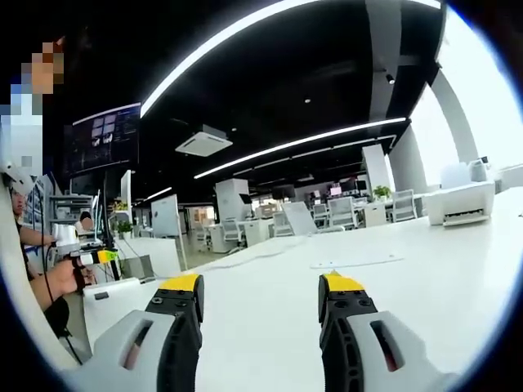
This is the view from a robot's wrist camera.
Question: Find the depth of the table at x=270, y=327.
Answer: The table at x=270, y=327 sits about 0.23 meters away.

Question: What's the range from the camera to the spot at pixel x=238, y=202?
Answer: Somewhere near 5.08 meters.

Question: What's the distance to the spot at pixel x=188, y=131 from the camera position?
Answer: About 2.98 meters from the camera.

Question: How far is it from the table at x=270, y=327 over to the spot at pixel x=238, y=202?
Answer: Around 4.90 meters, point to point.

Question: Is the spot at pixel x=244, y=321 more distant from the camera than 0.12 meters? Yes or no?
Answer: yes

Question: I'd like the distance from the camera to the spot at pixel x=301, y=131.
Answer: Roughly 3.82 meters from the viewpoint.

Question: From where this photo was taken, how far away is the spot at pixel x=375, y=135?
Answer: It's about 4.04 meters away.

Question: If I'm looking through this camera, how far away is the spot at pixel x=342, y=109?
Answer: The spot at pixel x=342, y=109 sits about 2.87 meters away.

